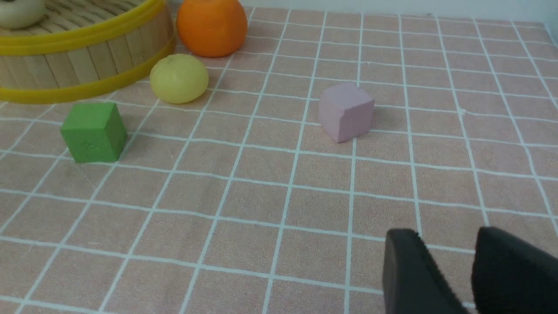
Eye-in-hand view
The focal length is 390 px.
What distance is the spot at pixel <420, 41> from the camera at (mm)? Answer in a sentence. The depth is 492 mm.
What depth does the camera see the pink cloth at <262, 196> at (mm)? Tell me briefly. 309 mm from the camera.
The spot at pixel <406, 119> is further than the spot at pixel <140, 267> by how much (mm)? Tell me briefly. Around 114 mm deeper.
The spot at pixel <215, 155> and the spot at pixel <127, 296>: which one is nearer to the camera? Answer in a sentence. The spot at pixel <127, 296> is nearer.
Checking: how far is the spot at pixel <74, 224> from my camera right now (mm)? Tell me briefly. Somewhere near 291 mm.
